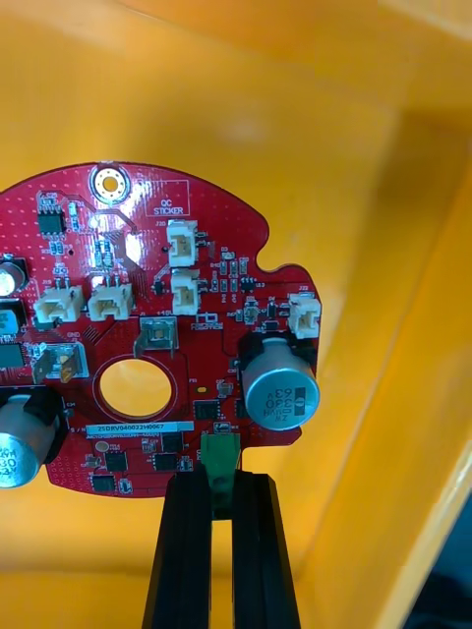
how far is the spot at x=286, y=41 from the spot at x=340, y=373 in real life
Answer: 16.7 centimetres
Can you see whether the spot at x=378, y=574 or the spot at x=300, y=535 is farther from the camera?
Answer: the spot at x=300, y=535
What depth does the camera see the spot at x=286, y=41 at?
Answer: 15.1 centimetres
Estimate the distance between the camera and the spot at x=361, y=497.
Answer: 22.8 centimetres
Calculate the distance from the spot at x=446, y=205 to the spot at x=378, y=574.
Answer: 20.0 centimetres
